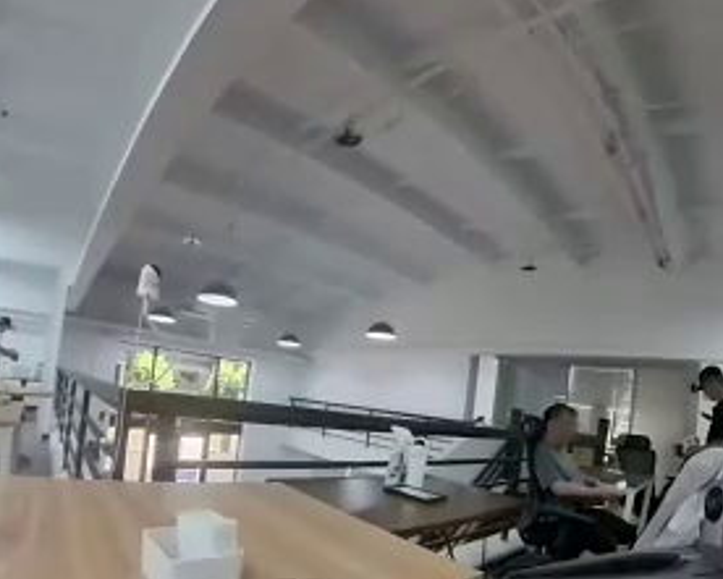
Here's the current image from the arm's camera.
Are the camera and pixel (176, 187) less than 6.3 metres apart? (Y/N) Y.
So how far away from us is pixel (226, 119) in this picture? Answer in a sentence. The camera depth at pixel (226, 119) is 3.60 metres.
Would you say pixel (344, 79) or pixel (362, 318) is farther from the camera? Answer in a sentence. Between pixel (344, 79) and pixel (362, 318), the greater distance from the camera belongs to pixel (362, 318).
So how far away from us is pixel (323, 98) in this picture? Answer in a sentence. Pixel (323, 98) is at a depth of 3.55 metres.
